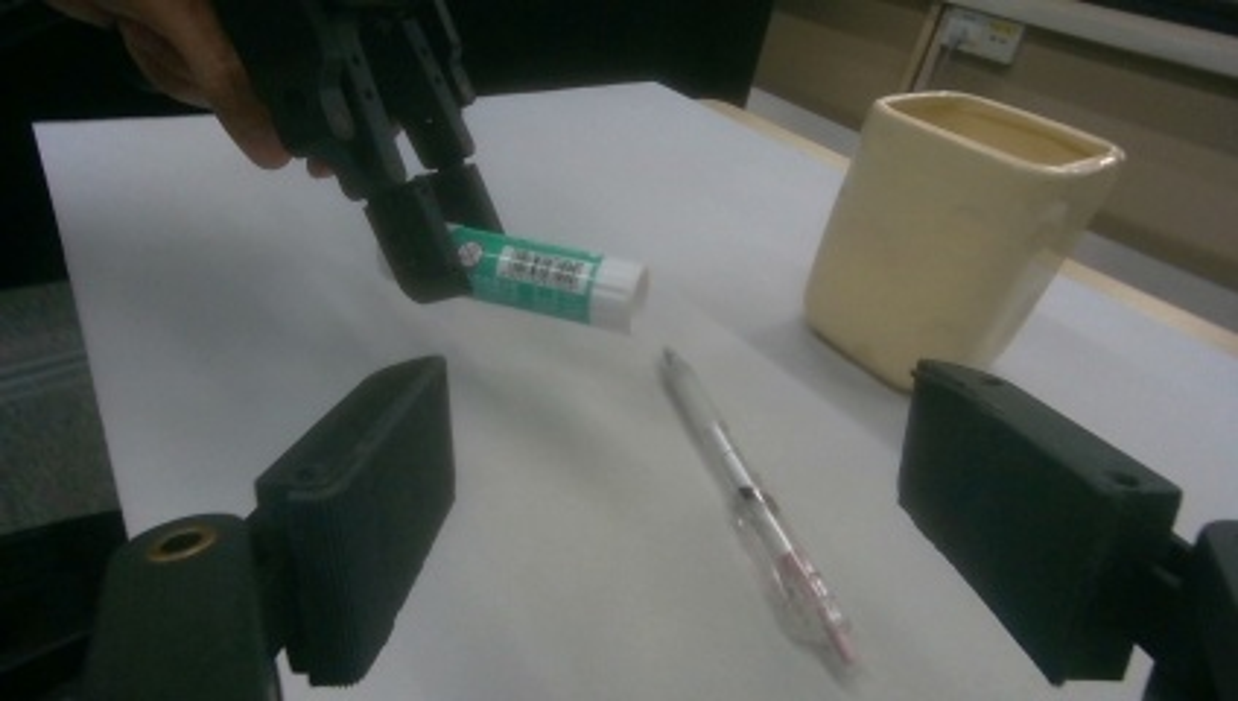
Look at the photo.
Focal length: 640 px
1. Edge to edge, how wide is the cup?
About 3.7 in.
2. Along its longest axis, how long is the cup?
About 5.4 in.
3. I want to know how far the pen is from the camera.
About 7.7 in.
